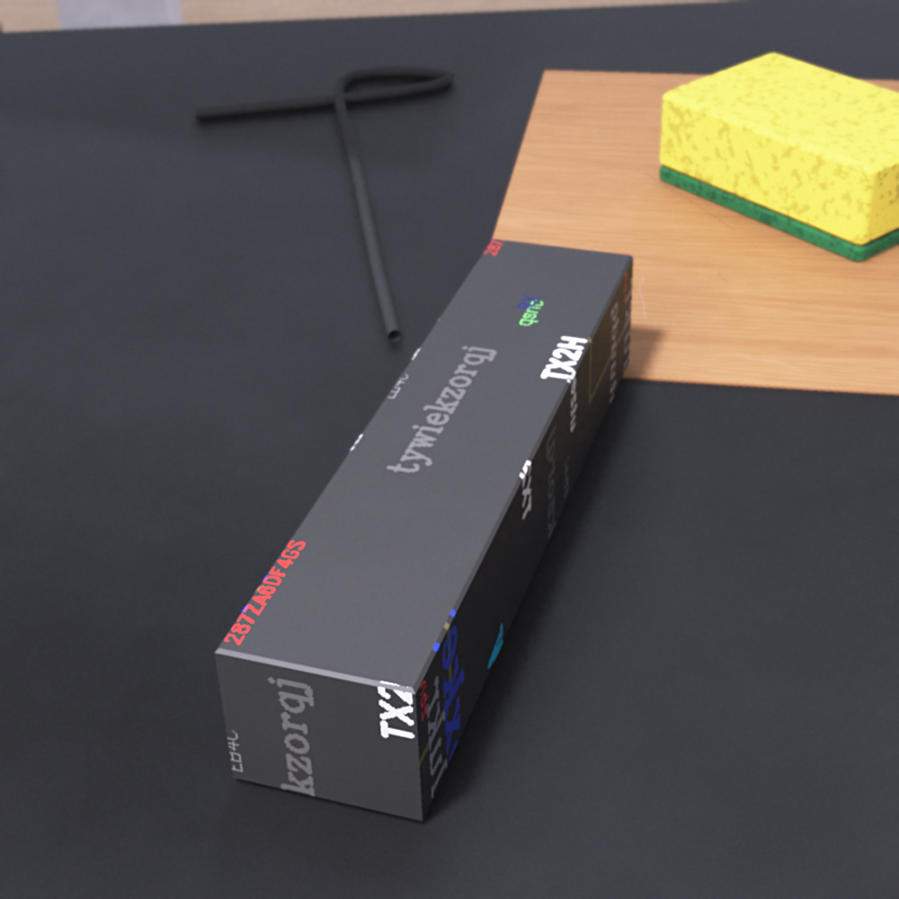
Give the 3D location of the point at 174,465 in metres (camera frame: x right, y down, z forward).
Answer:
(-0.080, 0.005, 0.452)

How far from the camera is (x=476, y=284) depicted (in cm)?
45.6

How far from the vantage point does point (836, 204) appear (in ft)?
1.766

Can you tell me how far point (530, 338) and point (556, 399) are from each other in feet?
0.106

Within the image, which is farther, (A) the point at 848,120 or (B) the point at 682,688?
(A) the point at 848,120

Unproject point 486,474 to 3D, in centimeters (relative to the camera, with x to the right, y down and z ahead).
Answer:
(0.9, 0.6, 37.5)

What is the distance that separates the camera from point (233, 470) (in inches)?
17.68

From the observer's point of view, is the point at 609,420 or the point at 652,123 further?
the point at 652,123

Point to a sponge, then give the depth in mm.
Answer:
(790,152), 545 mm

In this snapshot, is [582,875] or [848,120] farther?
[848,120]

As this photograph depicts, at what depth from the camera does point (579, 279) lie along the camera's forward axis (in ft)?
1.499

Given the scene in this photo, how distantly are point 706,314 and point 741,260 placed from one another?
4.2cm

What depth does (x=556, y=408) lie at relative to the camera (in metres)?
0.400

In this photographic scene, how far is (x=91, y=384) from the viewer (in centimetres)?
49.1

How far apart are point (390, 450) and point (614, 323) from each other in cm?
10.3

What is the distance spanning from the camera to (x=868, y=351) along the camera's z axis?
1.615ft

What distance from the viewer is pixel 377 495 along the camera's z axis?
36.9 cm
